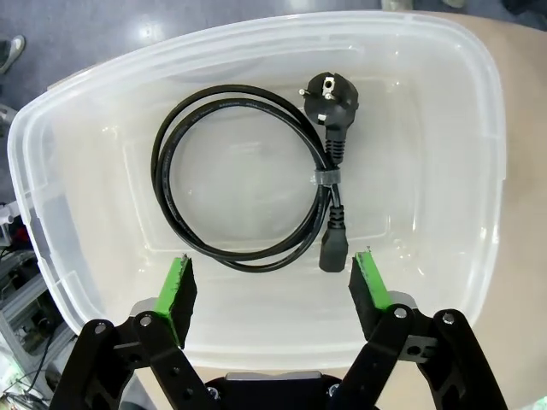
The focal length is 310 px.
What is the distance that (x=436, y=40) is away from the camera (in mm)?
131

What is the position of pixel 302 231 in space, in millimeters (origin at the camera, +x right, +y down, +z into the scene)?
(24, 17, 254)

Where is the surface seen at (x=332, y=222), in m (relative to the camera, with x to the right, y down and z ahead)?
(0.048, 0.010, 0.245)

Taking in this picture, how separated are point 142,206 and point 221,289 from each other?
0.373ft

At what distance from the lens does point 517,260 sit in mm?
266

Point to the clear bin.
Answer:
(461, 128)

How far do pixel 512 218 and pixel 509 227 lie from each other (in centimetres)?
1.1

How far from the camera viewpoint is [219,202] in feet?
0.905

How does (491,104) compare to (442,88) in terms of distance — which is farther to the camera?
(442,88)

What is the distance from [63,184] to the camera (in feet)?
0.751

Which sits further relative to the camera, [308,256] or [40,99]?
[308,256]

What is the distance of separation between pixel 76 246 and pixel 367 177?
0.265 m

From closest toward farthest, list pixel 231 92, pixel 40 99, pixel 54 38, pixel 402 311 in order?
1. pixel 402 311
2. pixel 40 99
3. pixel 231 92
4. pixel 54 38

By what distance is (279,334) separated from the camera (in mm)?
224

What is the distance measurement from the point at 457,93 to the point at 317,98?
0.302 feet

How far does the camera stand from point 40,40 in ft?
3.635

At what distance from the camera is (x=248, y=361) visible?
20.6cm

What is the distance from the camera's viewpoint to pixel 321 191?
0.241 meters
